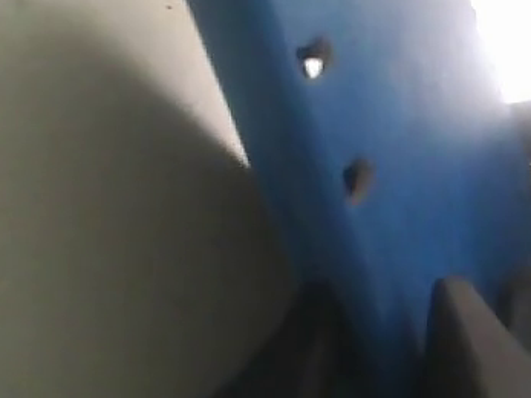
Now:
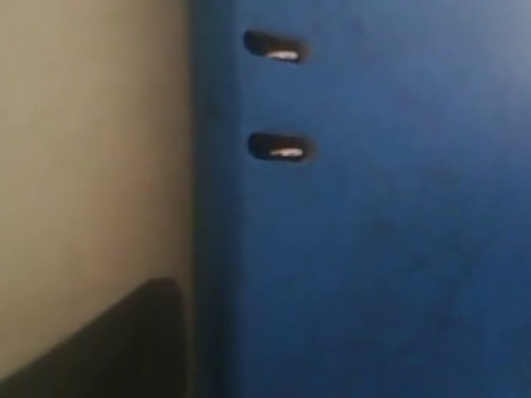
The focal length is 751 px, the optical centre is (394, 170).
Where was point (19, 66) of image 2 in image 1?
out of view
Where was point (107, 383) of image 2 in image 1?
on the gripper
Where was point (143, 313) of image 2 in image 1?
on the gripper
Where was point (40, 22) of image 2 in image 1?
out of view
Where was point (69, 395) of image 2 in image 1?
on the gripper
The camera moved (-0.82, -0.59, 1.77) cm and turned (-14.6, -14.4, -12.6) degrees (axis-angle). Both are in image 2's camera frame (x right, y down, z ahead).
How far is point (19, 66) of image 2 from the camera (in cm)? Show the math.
Same point in image 1: out of view, so can't triangulate
Depth by eye ≈ 13.0 cm
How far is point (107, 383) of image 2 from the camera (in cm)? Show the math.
Same point in image 1: it moves with the camera, so can't triangulate
Depth by eye ≈ 9.4 cm
